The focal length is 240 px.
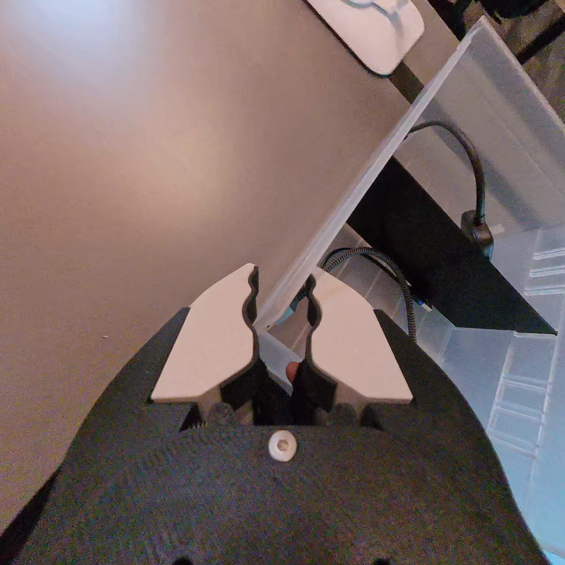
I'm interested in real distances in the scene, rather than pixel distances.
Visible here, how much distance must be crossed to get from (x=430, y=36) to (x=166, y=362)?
1.692ft

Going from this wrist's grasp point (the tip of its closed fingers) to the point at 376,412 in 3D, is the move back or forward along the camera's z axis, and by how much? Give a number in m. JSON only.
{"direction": "back", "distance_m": 0.084}

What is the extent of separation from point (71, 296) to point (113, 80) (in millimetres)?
162

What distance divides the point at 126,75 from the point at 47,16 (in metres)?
0.058

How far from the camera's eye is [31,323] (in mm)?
138

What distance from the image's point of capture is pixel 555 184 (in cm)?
22.3

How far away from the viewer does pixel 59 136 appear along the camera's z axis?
158mm

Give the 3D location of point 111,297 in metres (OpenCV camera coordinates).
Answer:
(-0.111, 0.010, 0.154)

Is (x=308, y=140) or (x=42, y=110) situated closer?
(x=42, y=110)

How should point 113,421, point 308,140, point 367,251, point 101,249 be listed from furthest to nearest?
point 308,140
point 367,251
point 101,249
point 113,421

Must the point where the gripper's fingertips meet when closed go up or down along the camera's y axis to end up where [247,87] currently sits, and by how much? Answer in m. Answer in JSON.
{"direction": "up", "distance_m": 0.170}

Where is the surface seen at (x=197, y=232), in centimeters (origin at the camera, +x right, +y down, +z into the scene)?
(-6.5, -3.8, 18.0)

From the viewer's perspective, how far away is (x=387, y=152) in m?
0.125

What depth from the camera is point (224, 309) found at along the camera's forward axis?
93mm

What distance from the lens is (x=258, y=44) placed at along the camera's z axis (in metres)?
0.228

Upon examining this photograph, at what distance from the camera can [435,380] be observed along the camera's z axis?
0.068 m

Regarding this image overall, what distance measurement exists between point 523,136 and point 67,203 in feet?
1.204

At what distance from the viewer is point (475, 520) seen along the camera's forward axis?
4.1 cm

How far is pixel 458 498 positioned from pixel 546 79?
3.605 meters

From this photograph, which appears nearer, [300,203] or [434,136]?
[300,203]

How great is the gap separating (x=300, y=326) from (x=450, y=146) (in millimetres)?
256

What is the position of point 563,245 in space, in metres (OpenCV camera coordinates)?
(0.268, -0.035, 0.226)

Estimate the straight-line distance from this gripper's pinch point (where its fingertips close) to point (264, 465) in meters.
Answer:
0.107

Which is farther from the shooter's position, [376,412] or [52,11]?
[52,11]

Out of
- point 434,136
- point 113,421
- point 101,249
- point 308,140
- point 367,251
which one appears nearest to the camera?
point 113,421

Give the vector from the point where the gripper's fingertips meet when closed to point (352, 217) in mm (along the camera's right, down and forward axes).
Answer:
(62, -49, 64)

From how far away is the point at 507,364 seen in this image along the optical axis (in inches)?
7.84
